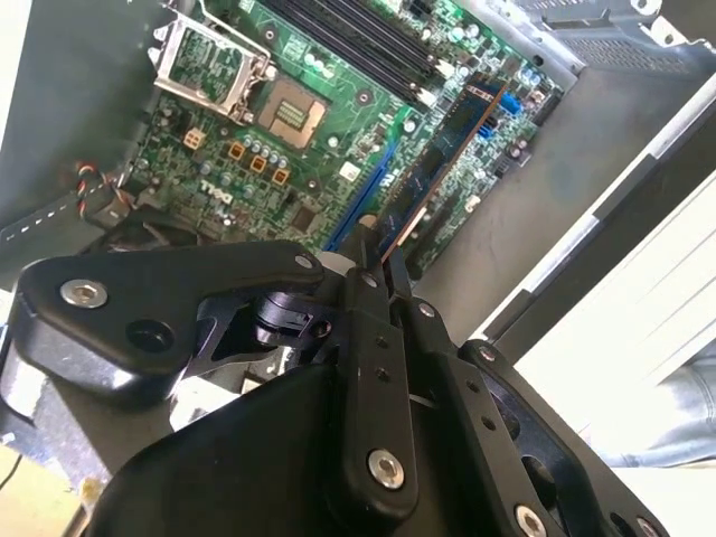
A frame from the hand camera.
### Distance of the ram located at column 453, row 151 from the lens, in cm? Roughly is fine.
approximately 14 cm

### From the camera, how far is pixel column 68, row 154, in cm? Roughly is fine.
approximately 26 cm

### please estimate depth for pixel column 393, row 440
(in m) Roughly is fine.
approximately 0.07 m

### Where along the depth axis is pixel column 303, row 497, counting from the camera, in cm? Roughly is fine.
approximately 6 cm

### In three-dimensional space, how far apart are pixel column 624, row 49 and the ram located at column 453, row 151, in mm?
approximately 158 mm

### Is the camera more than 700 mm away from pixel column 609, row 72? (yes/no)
no

